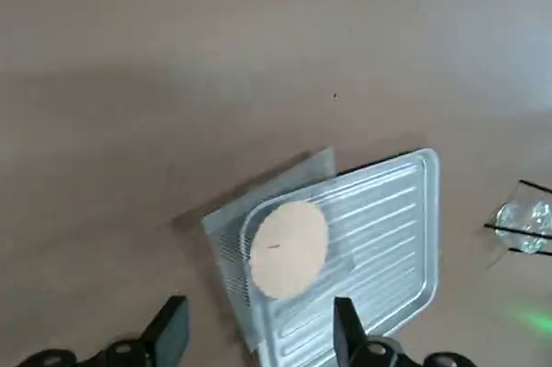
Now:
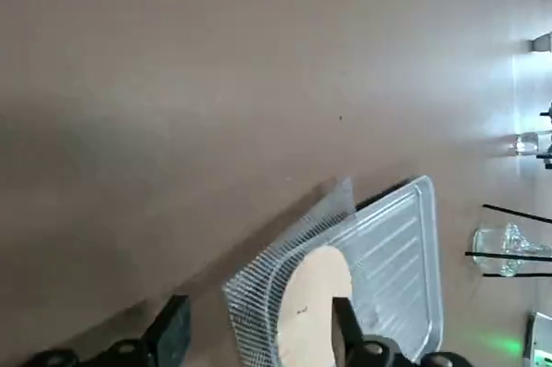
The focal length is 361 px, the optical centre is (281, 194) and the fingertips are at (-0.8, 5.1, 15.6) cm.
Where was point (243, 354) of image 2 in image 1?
[219, 268]
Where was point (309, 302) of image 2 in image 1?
[282, 242]
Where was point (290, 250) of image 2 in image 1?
[265, 200]
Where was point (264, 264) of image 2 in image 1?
[241, 209]
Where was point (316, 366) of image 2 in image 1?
[286, 289]
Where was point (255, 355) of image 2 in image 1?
[232, 271]
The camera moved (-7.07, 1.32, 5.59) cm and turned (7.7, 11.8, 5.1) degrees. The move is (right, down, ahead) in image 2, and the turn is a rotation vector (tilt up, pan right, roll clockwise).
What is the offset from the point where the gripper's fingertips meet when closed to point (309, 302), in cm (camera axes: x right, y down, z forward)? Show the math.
In image 1: (282, 242)
Lens distortion: small
With the camera's turn undone = (282, 242) rotated by (-7.7, -11.8, -5.1) degrees = (212, 297)
Shift in x = 212 - 309 = -97 px
Pixels from centre = 212 - 281 = -69 px
Depth = (focal length · move right - pixels from centre · move ahead) / shift = (361 · (-7.07) - (-69) · 5.59) / (-97) = (-2552.27 - (-385.71)) / (-97) = -2166.56 / (-97) = 22.3 cm
Right of the camera = (x - centre x) · depth / focal length = (309 - 281) · 22.3 / 361 = 1.7 cm
Down from the camera = (y - centre y) · depth / focal length = (302 - 194) · 22.3 / 361 = 6.7 cm
Offset = (right, down, depth) - fingertips = (1.7, 6.7, 22.3) - (-0.8, 5.1, 15.6) = (2.5, 1.6, 6.7) cm
Would the fingertips close on that exact spot? no
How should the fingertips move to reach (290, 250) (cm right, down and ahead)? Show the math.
In image 1: (265, 200)
Lens distortion: small
With the camera's turn undone = (265, 200) rotated by (-7.7, -11.8, -5.1) degrees = (191, 255)
Shift in x = 191 - 290 = -99 px
Pixels from centre = 191 - 281 = -90 px
Depth = (focal length · move right - pixels from centre · move ahead) / shift = (361 · (-7.07) - (-90) · 5.59) / (-99) = (-2552.27 - (-503.1)) / (-99) = -2049.17 / (-99) = 20.7 cm
Right of the camera = (x - centre x) · depth / focal length = (290 - 281) · 20.7 / 361 = 0.5 cm
Down from the camera = (y - centre y) · depth / focal length = (250 - 194) · 20.7 / 361 = 3.2 cm
Offset = (right, down, depth) - fingertips = (0.5, 3.2, 20.7) - (-0.8, 5.1, 15.6) = (1.3, -1.9, 5.1) cm
Would the fingertips close on that exact spot? no
